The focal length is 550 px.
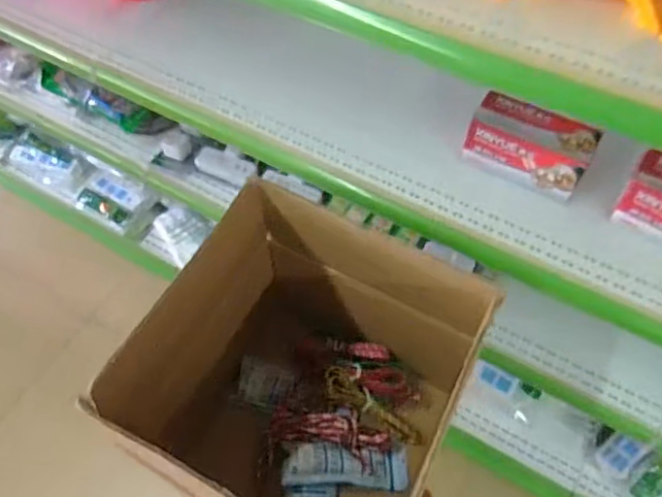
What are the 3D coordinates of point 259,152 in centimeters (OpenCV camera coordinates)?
(-13.0, -17.4, 100.0)

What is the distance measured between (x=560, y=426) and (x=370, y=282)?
65.5 centimetres

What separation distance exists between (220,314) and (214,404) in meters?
0.195

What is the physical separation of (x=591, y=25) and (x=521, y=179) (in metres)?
0.303

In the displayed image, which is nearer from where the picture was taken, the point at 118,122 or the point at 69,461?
the point at 118,122

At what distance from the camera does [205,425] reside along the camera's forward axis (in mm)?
1059

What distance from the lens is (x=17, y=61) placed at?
4.504 ft

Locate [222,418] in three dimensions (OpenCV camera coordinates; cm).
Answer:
(-21.2, 33.4, 107.7)

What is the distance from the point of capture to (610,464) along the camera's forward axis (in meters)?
1.265

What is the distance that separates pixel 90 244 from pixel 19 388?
48.5 cm

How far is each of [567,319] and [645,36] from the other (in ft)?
2.272

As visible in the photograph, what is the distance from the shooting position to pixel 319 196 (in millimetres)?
1207

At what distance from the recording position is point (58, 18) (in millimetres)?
1154

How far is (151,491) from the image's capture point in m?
1.441

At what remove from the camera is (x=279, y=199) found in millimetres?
880

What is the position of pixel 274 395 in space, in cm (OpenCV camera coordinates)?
(-11.5, 29.9, 111.6)

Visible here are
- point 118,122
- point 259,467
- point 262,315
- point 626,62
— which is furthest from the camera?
point 118,122

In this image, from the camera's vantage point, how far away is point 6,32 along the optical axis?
1.194 m

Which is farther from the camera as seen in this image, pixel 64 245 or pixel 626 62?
pixel 64 245

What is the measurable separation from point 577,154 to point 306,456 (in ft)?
2.254

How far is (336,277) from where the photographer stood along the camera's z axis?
3.416 ft

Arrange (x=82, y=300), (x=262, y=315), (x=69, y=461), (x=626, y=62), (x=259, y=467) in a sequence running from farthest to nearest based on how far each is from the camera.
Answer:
1. (x=82, y=300)
2. (x=69, y=461)
3. (x=262, y=315)
4. (x=259, y=467)
5. (x=626, y=62)
